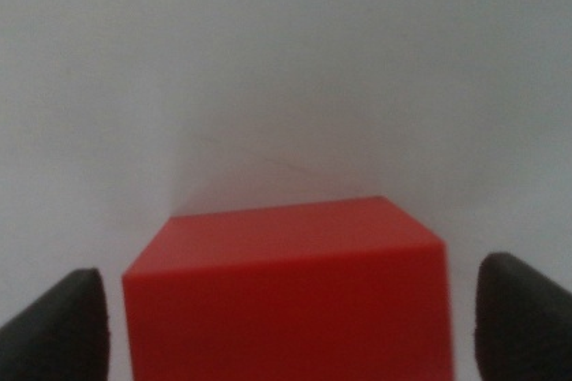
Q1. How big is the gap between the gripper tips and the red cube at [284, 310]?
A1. ~1.7 centimeters

